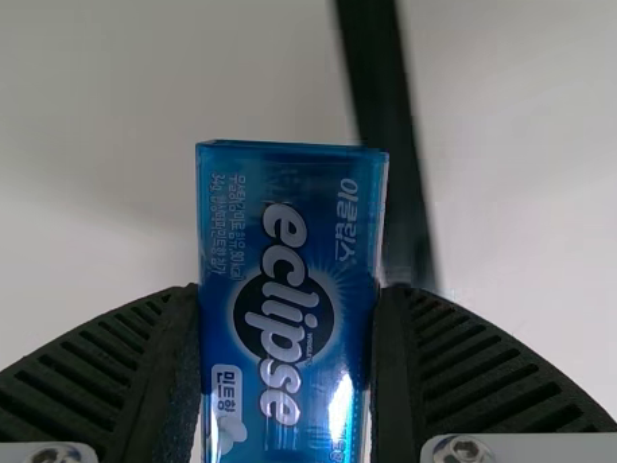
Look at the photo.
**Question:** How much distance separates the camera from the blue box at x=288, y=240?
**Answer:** 4.1 in

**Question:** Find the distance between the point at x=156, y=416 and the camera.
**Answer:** 3.0 in

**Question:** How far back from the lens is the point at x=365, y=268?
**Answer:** 4.1 in

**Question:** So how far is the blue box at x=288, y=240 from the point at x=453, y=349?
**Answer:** 1.5 in

